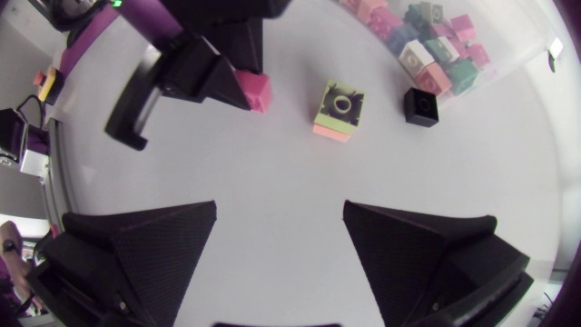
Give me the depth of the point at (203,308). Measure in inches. 6.1 in
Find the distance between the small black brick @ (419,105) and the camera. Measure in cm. 16.5 cm
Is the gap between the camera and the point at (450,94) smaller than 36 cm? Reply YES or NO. YES
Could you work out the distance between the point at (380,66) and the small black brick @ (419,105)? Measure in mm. 66 mm
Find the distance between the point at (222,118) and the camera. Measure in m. 0.197 m
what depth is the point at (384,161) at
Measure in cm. 17.6 cm
